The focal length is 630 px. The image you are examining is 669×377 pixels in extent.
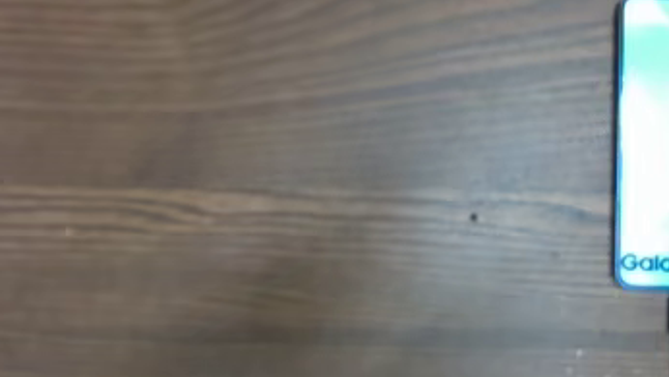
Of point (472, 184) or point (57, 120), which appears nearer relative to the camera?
point (472, 184)

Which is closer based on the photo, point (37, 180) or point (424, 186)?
point (424, 186)

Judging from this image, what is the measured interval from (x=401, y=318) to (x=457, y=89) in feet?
0.406

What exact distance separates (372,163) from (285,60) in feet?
0.233

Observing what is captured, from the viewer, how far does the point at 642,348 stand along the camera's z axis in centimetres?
30.7

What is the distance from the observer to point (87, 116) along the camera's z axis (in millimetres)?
353

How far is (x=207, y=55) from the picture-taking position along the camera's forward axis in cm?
34.8

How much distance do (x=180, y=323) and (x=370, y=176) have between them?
0.404 ft

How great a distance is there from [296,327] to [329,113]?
0.371 ft

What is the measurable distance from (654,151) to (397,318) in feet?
0.525

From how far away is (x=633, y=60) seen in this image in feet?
1.023

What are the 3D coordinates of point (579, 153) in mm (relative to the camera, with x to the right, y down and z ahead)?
(130, -19, 320)

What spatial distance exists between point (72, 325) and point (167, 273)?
5.5 centimetres

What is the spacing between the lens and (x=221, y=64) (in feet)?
1.138

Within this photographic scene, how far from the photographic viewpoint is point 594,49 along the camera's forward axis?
32.4cm

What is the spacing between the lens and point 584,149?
0.320 metres

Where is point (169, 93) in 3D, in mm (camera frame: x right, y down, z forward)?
(-84, -49, 349)

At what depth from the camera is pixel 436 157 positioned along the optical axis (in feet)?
1.079

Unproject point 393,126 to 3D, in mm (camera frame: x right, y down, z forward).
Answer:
(32, -32, 333)

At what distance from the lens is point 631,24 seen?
31.3 centimetres
